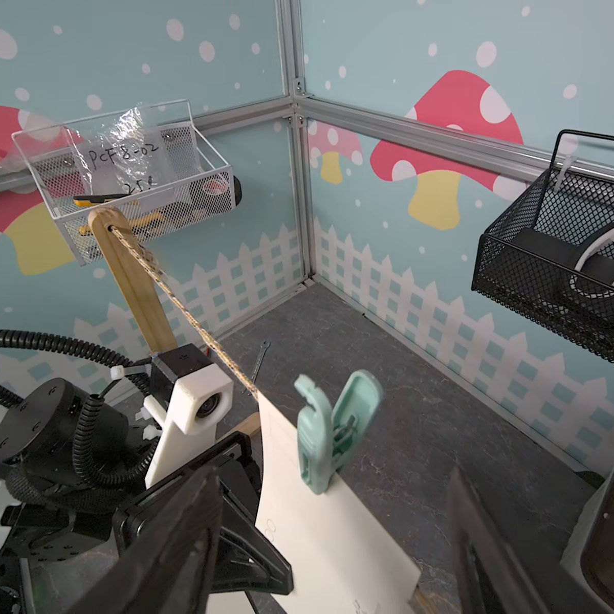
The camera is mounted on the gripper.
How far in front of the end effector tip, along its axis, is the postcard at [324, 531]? 3.9 cm
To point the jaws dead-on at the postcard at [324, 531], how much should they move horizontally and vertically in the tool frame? 0.4 cm to the left, then 8.1 cm down
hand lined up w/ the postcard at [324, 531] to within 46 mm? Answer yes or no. no
